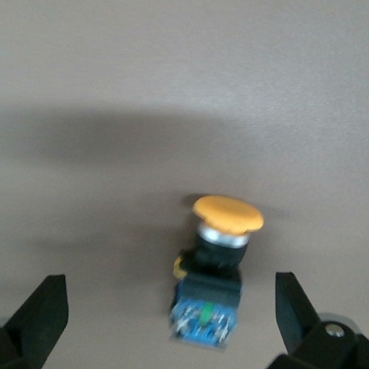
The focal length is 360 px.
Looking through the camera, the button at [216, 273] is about 0.196 m away.
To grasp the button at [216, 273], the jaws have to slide right.
